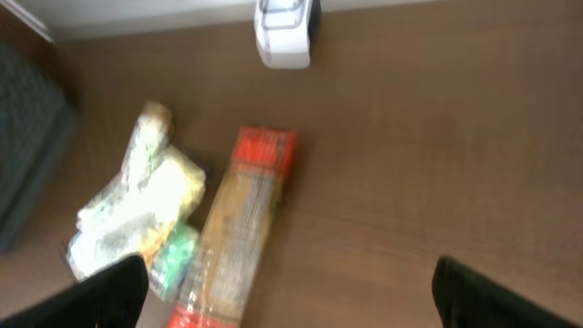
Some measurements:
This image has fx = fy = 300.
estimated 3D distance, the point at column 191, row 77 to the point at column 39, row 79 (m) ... 0.275
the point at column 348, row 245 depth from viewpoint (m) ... 0.338
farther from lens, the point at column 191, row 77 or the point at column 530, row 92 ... point at column 191, row 77
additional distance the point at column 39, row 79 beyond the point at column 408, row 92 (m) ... 0.138
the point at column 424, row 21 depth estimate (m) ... 0.448
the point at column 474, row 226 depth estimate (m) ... 0.307
